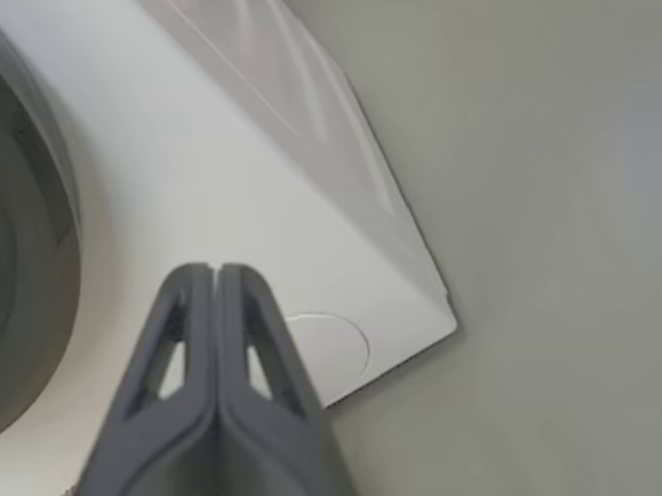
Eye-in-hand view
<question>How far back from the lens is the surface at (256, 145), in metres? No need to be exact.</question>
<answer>0.47 metres from the camera.</answer>
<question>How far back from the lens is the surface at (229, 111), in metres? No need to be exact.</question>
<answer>0.46 metres from the camera.</answer>
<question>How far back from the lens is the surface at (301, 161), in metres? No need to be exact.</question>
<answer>0.50 metres from the camera.</answer>
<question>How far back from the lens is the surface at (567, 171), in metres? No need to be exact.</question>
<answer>0.65 metres from the camera.</answer>
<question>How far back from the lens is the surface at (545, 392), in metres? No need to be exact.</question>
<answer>0.57 metres from the camera.</answer>
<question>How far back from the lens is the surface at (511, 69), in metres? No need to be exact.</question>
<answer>0.74 metres from the camera.</answer>
